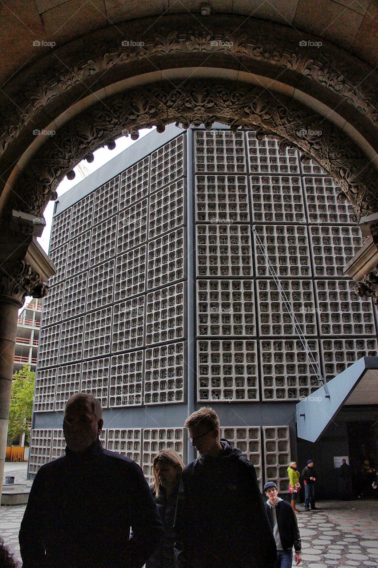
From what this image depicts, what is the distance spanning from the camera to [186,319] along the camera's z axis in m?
11.4

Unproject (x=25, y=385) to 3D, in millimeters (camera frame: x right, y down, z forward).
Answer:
(-11498, 7159, 29844)

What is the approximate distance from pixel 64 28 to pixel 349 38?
2.74 meters

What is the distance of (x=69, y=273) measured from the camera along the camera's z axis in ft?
53.5

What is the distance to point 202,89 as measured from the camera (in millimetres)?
4941

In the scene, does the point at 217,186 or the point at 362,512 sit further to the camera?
the point at 217,186

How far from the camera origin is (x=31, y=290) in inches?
181

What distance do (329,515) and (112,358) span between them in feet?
24.0

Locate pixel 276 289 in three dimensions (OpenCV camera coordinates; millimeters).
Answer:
(2464, 144, 11914)

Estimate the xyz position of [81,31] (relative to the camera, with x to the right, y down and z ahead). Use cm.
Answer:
(-106, -249, 416)

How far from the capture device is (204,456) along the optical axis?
206 centimetres

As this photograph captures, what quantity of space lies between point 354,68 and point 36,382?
15.6 meters

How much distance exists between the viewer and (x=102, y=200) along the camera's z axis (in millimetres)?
15922

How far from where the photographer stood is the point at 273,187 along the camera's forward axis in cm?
1286

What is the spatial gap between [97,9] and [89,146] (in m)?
1.40

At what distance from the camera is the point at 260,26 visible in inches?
169

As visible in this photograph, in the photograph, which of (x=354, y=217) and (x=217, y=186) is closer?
(x=354, y=217)

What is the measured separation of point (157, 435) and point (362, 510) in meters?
5.14

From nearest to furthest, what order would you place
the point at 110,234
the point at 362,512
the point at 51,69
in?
the point at 51,69 < the point at 362,512 < the point at 110,234

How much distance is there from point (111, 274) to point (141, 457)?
236 inches

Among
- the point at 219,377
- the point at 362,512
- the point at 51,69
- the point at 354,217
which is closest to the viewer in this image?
the point at 51,69

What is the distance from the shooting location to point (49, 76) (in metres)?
4.18

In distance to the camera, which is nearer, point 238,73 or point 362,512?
point 238,73
